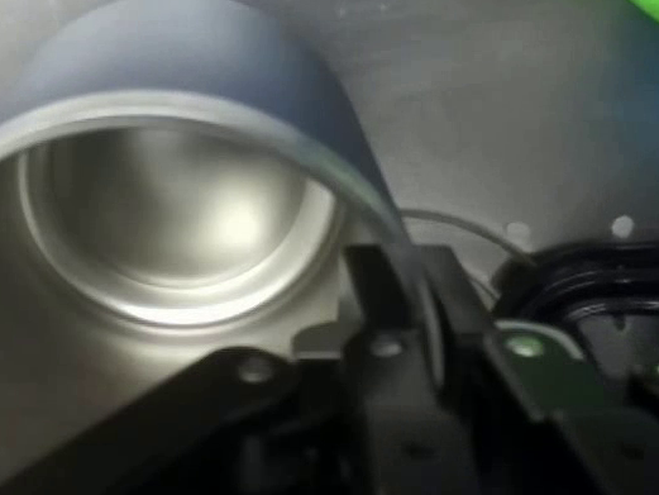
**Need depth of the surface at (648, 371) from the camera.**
0.127 m.

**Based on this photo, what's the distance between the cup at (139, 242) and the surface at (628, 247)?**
0.142 m.

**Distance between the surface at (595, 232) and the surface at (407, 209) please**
0.055 m.

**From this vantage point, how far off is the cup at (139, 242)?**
0.228 m.

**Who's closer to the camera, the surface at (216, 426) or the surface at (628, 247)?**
The surface at (216, 426).

